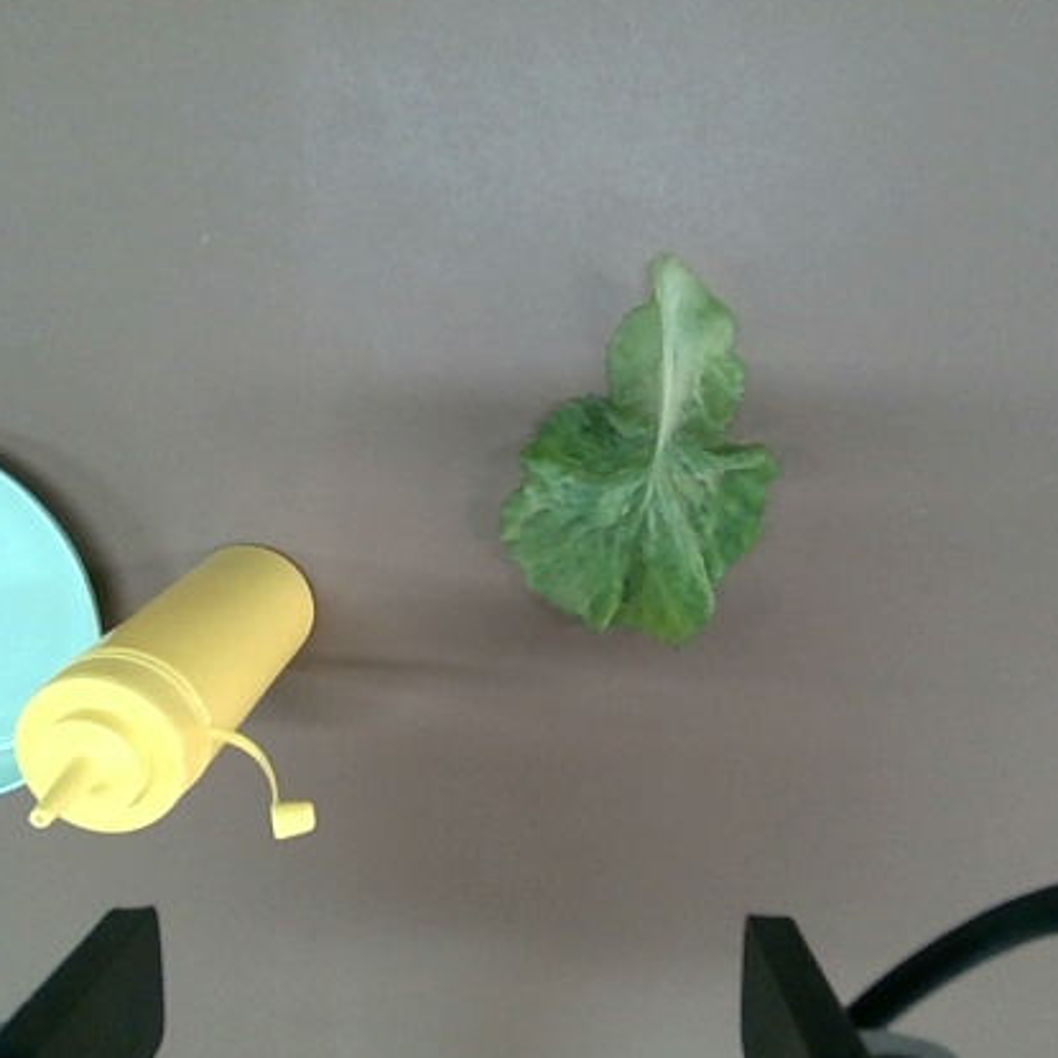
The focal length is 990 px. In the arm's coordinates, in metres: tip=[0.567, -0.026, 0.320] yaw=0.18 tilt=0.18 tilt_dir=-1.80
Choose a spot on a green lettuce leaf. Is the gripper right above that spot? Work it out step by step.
Green lettuce leaf: pixel (636, 508)
Spot straight below the gripper: (544, 518)
Offset right in the picture: about 0.042 m
Offset up in the picture: about 0.006 m
Picture right, in the arm's axes = (cos(yaw), sin(yaw)) = (cos(0.18), sin(0.18)) = (0.984, 0.179)
Picture up, in the arm's axes = (-sin(yaw), cos(yaw)) = (-0.179, 0.984)
Move = offset right * picture right + offset up * picture up = 0.042 * (0.984, 0.179) + 0.006 * (-0.179, 0.984) = (0.040, 0.013) m
Goal = tip + move = (0.567, -0.026) + (0.040, 0.013) = (0.607, -0.013) m
Length of the move = sqrt(0.040^2 + 0.013^2) = 0.042 m
Lined up (within 0.02 m)? 0.042 >= 0.02, so no
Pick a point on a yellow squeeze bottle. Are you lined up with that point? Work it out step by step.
Yellow squeeze bottle: pixel (126, 727)
Spot straight below the gripper: (544, 518)
Offset right in the picture: about -0.136 m
Offset up in the picture: about -0.038 m
Picture right, in the arm's axes = (cos(yaw), sin(yaw)) = (cos(0.18), sin(0.18)) = (0.984, 0.179)
Picture up, in the arm's axes = (-sin(yaw), cos(yaw)) = (-0.179, 0.984)
Move = offset right * picture right + offset up * picture up = -0.136 * (0.984, 0.179) + (-0.038) * (-0.179, 0.984) = (-0.127, -0.062) m
Goal = tip + move = (0.567, -0.026) + (-0.127, -0.062) = (0.440, -0.088) m
Length of the move = sqrt((-0.127)^2 + (-0.062)^2) = 0.141 m
Lined up (within 0.02 m)? 0.141 >= 0.02, so no
